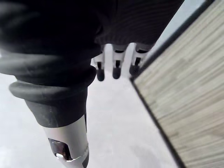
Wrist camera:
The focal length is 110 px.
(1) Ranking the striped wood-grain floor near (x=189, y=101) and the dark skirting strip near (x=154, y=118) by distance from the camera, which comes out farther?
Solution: The dark skirting strip
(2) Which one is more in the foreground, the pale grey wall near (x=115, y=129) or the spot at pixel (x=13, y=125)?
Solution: The spot at pixel (x=13, y=125)
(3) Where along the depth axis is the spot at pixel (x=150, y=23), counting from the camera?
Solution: 65 millimeters
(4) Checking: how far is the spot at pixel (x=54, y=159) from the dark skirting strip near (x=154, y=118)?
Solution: 593 millimeters
